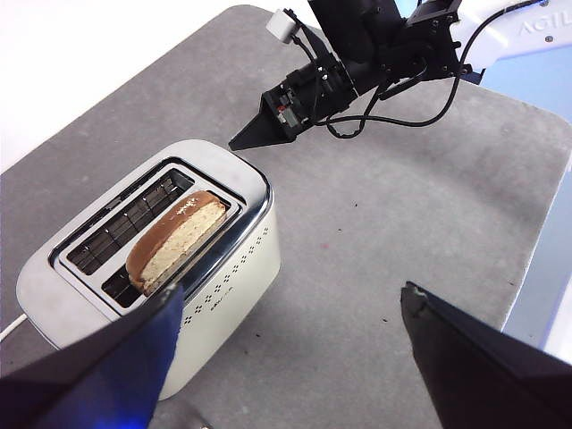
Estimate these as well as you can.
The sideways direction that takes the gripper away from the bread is right.
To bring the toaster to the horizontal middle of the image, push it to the right.
